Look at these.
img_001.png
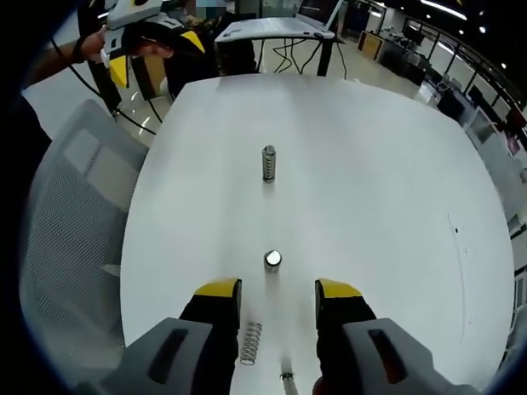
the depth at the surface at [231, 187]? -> I'd say 24.0 cm.
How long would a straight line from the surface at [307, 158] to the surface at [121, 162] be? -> 31.6 cm
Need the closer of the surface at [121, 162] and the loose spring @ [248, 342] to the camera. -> The loose spring @ [248, 342] is closer.
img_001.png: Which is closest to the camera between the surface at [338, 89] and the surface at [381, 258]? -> The surface at [381, 258] is closer to the camera.
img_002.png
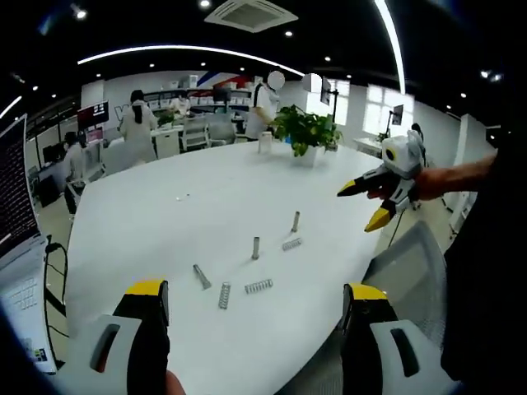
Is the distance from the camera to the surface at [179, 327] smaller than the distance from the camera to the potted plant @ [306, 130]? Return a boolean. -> true
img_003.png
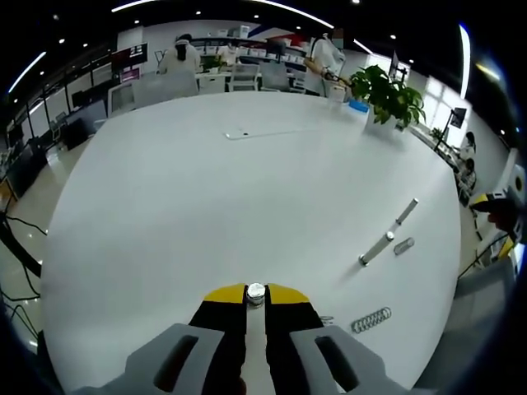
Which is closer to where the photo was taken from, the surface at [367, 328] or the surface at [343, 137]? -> It looks like the surface at [367, 328] is nearer.
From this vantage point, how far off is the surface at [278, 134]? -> Somewhere near 42.3 cm.
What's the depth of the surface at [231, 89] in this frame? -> Around 235.6 cm.
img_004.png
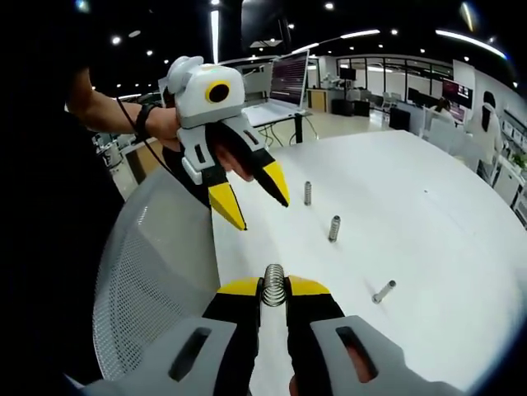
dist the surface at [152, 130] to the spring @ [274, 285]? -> 27.1 cm or so.
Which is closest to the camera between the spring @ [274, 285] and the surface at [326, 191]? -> It looks like the spring @ [274, 285] is nearer.
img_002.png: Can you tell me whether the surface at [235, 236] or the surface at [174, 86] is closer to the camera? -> The surface at [235, 236] is closest.
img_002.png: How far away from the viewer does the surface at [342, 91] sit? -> That's 443.7 cm.
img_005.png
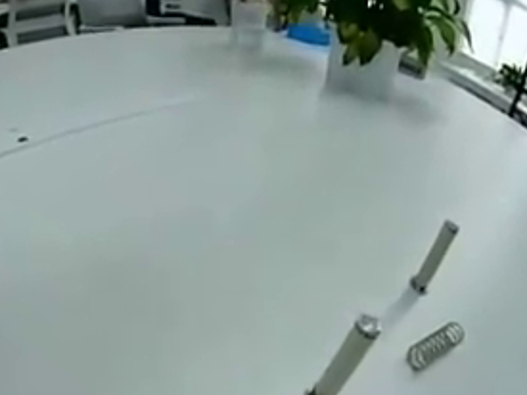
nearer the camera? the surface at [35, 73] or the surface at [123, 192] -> Closer: the surface at [123, 192]
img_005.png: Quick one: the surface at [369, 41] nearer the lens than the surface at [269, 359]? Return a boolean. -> false
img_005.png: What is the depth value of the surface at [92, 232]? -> 25.8 cm or so.
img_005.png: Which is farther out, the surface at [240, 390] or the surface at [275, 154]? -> the surface at [275, 154]
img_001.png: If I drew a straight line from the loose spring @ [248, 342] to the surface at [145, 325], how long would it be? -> Around 13.7 cm.
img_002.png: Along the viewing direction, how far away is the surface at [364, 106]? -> Around 410.7 cm.
